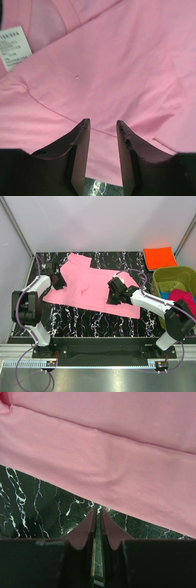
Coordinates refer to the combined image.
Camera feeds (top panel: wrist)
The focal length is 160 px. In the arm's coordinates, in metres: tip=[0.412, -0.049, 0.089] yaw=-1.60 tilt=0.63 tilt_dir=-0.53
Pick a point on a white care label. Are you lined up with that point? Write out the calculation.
White care label: at (9, 48)
Spot straight below the gripper: (85, 100)
Error right in the picture ≈ -0.078 m
Error up in the picture ≈ 0.064 m
Picture right, in the arm's axes = (cos(yaw), sin(yaw)) = (cos(-1.60), sin(-1.60)) = (-0.029, -1.000)
Picture up, in the arm's axes = (-sin(yaw), cos(yaw)) = (1.000, -0.029)
Move = error right × picture right + error up × picture up = -0.078 × (-0.029, -1.000) + 0.064 × (1.000, -0.029) = (0.066, 0.076) m
Target = tip + move = (0.412, -0.049) + (0.066, 0.076) = (0.478, 0.027) m
Length of the move = √(0.066² + 0.076²) = 0.101 m
Lined up (within 0.02 m)? 0.101 ≥ 0.02, so no
